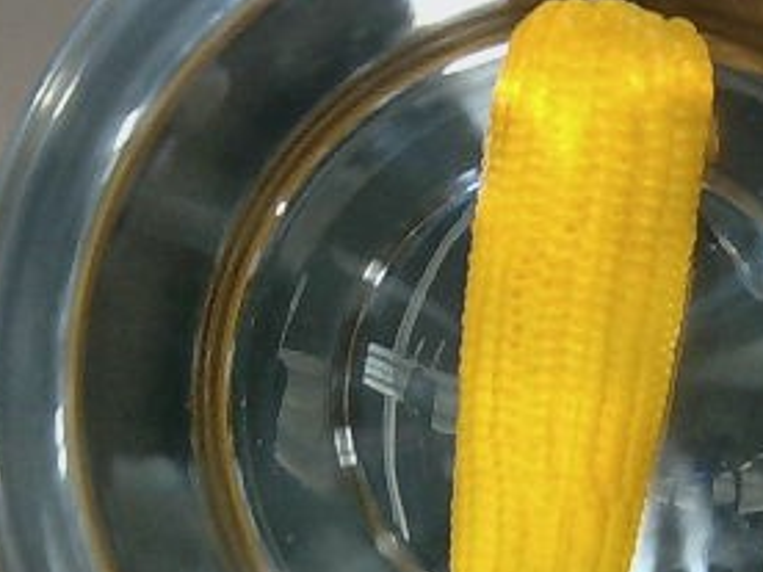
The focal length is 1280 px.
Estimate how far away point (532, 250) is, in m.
0.264
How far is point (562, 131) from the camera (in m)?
0.262
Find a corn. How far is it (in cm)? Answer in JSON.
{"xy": [584, 227], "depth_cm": 26.0}
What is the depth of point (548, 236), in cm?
26.3
